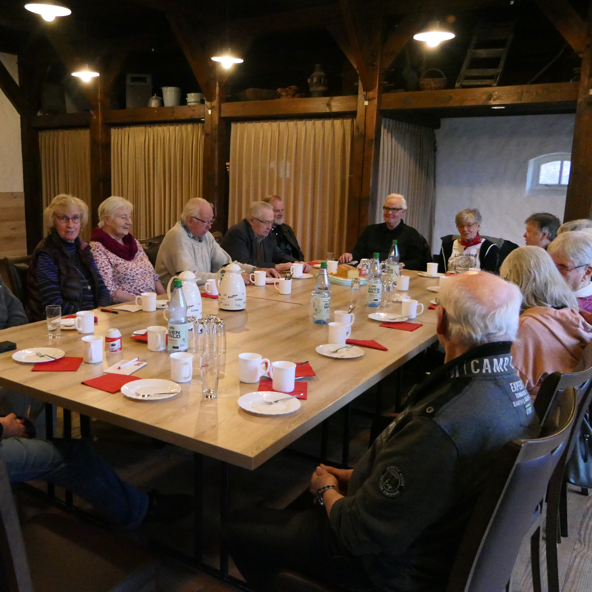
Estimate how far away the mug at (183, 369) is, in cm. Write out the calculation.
Opposite edges: (181, 351), (181, 382)
True size ≈ 10.6 cm
Size in pixels = 382 − 351 = 31 px
Focal length ≈ 590 px
Distance = focal length × true size / size in pixels = 590 × 10.6 / 31 = 201.7 cm
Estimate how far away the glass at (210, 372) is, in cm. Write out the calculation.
Opposite edges: (210, 352), (209, 398)
True size ≈ 15.0 cm
Size in pixels = √((210 − 209)² + (398 − 352)²) = 46 px
Distance = focal length × true size / size in pixels = 590 × 15.0 / 46 = 192.4 cm
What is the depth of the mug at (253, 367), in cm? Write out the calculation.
Opposite edges: (239, 367), (271, 367)
True size ≈ 11.2 cm
Size in pixels = 271 − 239 = 32 px
Distance = focal length × true size / size in pixels = 590 × 11.2 / 32 = 206.5 cm
